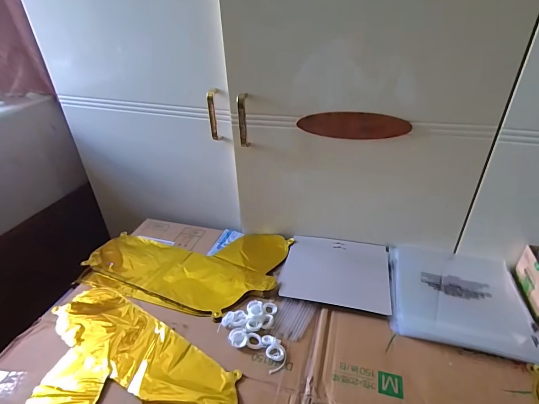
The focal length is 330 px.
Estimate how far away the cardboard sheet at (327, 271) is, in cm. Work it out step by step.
Opposite edges: (281, 269), (390, 288)
True span ≈ 21.7 cm
Span in the image = √((390 - 281)² + (288 - 269)²) = 111 px
Distance from the camera = focal length · true span / span in the image = 330 · 21.7 / 111 = 64.5 cm
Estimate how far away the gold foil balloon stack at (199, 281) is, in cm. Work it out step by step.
Opposite edges: (80, 280), (276, 282)
True span ≈ 40.7 cm
Span in the image = √((276 - 80)² + (282 - 280)²) = 196 px
Distance from the camera = focal length · true span / span in the image = 330 · 40.7 / 196 = 68.5 cm
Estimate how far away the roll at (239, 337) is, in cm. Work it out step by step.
Opposite edges: (238, 328), (238, 348)
True span ≈ 3.2 cm
Span in the image = 348 - 328 = 20 px
Distance from the camera = focal length · true span / span in the image = 330 · 3.2 / 20 = 52.8 cm
